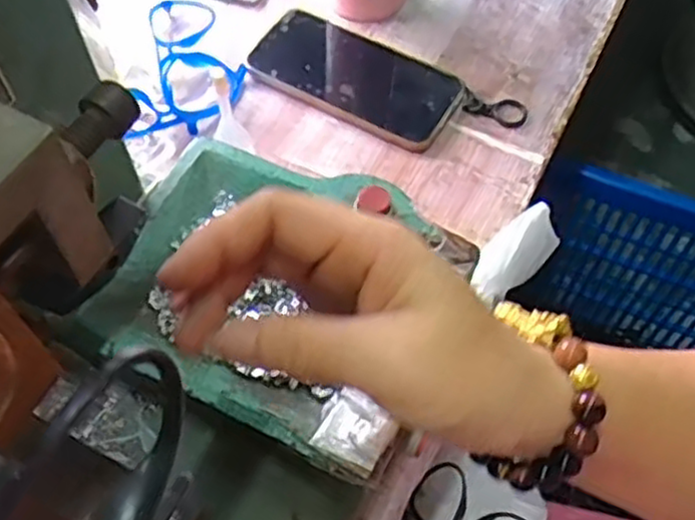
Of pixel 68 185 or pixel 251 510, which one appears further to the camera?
pixel 251 510

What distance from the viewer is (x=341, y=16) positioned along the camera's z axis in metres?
0.611

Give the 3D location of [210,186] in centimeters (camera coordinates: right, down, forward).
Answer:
(-8.3, -4.4, 44.8)

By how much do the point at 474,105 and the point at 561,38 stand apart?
10.9cm

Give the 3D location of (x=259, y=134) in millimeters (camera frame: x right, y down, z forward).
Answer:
(-66, -94, 552)

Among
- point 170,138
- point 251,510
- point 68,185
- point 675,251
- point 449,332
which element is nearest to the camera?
point 68,185

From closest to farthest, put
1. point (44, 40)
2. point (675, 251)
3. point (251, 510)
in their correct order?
point (44, 40) < point (251, 510) < point (675, 251)

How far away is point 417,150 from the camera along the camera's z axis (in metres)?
0.543

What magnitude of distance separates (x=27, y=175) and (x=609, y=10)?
588 mm

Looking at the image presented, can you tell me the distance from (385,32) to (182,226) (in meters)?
0.268

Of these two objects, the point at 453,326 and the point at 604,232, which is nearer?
the point at 453,326

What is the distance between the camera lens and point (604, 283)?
1145mm

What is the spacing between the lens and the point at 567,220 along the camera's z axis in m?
1.051

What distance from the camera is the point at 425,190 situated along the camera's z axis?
52.5cm

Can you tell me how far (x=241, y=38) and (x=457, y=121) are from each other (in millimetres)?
184

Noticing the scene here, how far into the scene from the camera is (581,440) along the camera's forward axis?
0.260 m

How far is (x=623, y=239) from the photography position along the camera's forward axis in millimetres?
1026

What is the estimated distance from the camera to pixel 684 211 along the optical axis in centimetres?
93.0

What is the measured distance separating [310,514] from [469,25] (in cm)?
41.7

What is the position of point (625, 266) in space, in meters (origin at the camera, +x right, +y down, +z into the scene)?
(0.403, 0.009, 1.078)

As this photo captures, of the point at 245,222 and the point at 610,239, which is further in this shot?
the point at 610,239

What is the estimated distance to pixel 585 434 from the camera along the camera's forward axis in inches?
10.21
